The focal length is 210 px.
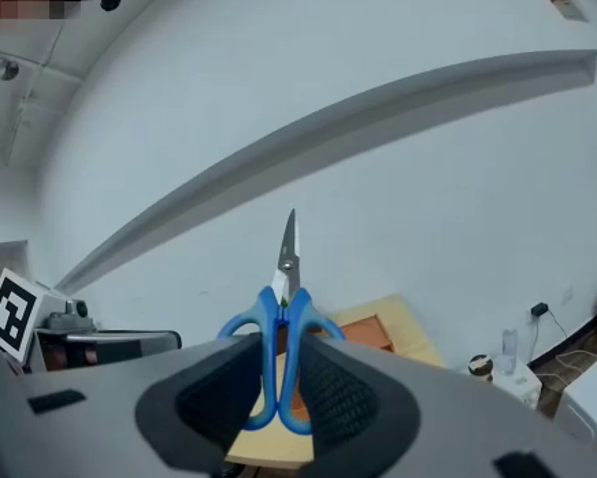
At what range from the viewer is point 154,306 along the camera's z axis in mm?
1180

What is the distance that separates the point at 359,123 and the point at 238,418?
0.947 m

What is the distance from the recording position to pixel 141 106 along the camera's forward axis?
84.8cm

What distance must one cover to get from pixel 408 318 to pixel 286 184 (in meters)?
0.696

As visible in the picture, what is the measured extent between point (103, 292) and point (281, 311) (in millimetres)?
2141

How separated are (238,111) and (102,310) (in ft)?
6.899

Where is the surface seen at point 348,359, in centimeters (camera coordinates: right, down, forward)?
(2.1, 5.0, 7.8)

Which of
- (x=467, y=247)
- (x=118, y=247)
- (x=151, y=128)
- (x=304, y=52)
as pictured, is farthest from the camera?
(x=118, y=247)

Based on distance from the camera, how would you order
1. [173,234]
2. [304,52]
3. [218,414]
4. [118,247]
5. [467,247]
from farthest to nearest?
[118,247], [173,234], [467,247], [304,52], [218,414]

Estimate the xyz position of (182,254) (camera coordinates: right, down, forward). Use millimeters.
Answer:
(-648, 88, 1057)

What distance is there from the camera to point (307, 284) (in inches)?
35.73

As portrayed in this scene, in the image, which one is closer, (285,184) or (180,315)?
(285,184)

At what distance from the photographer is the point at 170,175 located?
83.0cm

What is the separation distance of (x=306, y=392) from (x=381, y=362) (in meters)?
0.050

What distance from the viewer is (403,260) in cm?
80.7

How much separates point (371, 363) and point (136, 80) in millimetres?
1637

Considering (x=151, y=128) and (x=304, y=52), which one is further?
(x=151, y=128)

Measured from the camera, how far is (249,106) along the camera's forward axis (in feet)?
2.350

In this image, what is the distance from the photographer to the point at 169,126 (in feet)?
2.660

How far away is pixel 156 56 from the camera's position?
2.638ft

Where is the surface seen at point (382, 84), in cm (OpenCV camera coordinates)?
(30.8, -54.4, 60.7)

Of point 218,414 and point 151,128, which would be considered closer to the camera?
point 218,414

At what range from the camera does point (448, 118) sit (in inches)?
27.48
